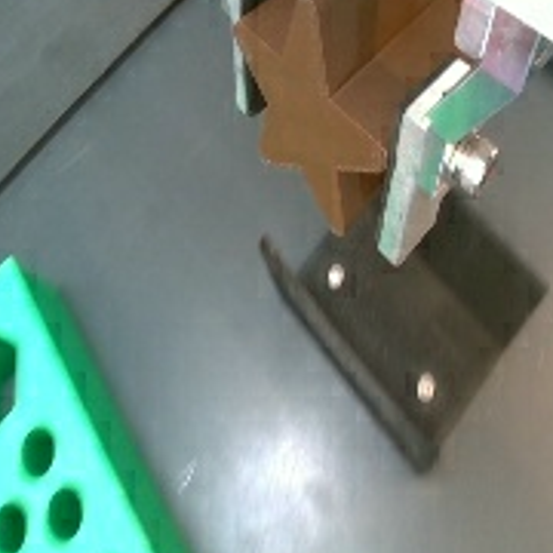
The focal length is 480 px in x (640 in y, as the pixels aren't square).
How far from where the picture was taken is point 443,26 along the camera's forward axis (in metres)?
0.126

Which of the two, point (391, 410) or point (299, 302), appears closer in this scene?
point (391, 410)

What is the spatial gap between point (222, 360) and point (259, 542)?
0.284ft

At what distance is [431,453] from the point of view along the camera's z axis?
21.8cm

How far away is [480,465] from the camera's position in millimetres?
278

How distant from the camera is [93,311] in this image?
34.7 cm

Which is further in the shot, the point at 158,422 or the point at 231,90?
the point at 231,90

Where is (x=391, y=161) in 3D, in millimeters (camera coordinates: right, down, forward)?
(27, -20, 109)

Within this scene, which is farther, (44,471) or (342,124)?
(44,471)

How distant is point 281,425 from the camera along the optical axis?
305 millimetres

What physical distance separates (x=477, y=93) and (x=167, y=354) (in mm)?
270

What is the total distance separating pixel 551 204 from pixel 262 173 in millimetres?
198

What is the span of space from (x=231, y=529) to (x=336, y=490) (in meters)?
0.066

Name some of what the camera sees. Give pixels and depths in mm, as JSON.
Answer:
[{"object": "fixture", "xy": [407, 324], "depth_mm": 298}]

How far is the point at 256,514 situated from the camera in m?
0.294

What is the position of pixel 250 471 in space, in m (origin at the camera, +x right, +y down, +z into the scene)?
(-0.016, 0.090, 0.301)

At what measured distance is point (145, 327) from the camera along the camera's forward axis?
0.337 m

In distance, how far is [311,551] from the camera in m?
0.284
